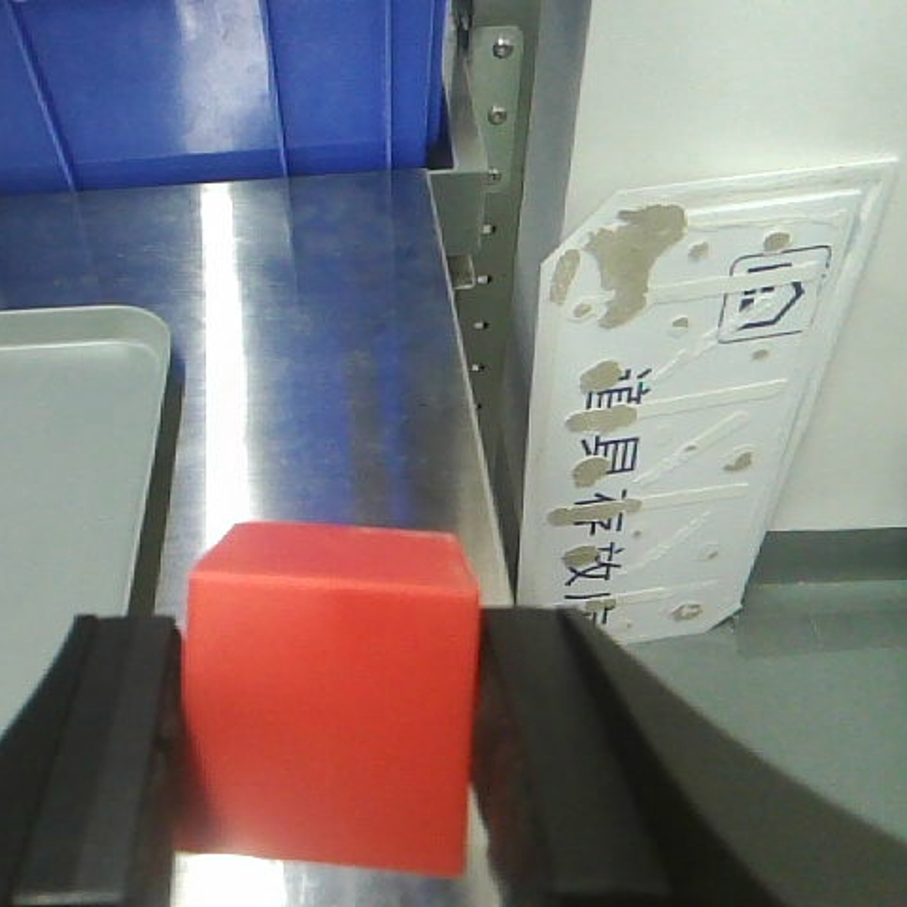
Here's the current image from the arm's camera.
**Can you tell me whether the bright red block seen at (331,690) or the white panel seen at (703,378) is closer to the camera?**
The bright red block.

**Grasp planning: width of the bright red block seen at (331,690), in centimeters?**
3.1 centimeters.

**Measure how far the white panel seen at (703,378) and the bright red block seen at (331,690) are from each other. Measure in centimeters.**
92.3 centimeters.

